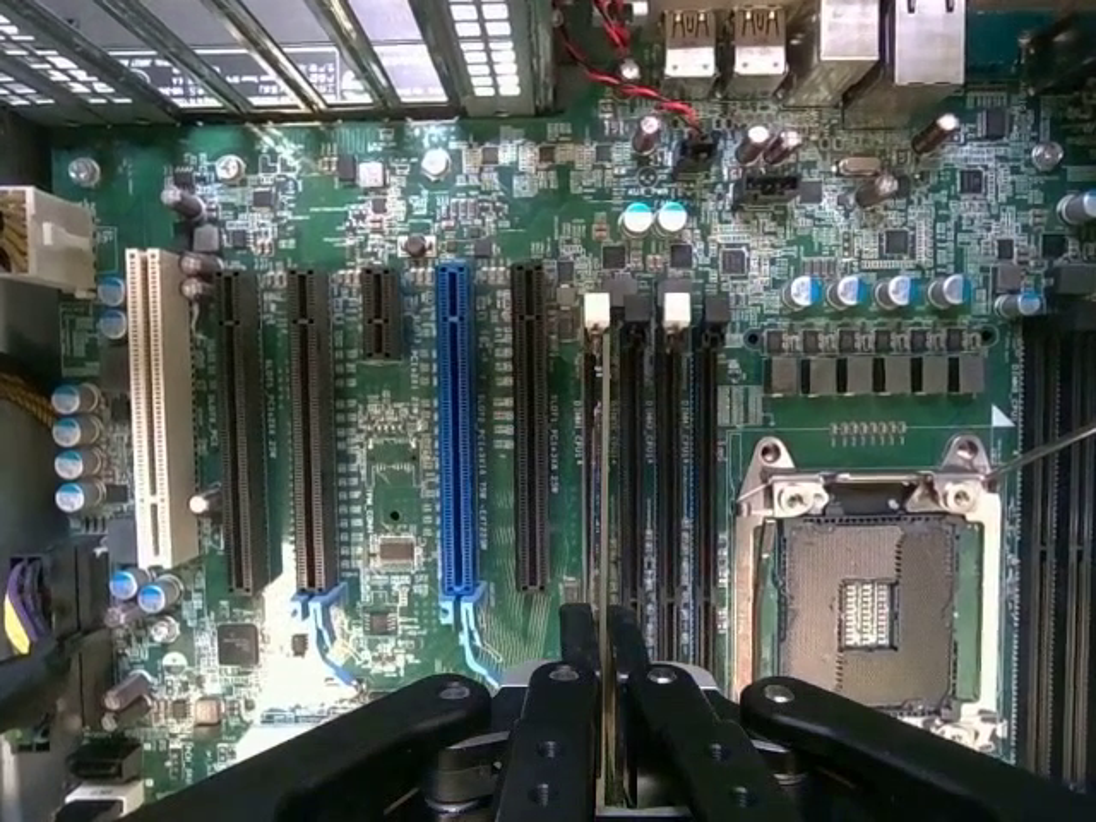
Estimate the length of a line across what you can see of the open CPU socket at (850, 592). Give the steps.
True span ≈ 7.6 cm
Opposite edges: (733, 592), (1000, 592)
Span in the image = 1000 − 733 = 267 px
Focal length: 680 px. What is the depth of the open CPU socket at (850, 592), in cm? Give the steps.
Depth = focal length × true span ÷ span in the image = 680 × 7.6 ÷ 267 = 19.4 cm
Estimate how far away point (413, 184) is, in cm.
18.8
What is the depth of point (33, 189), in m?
0.167
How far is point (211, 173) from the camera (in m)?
0.189
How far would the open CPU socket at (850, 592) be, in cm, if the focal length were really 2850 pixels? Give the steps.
Depth = focal length × true span ÷ span in the image = 2850 × 7.6 ÷ 267 = 81.1 cm
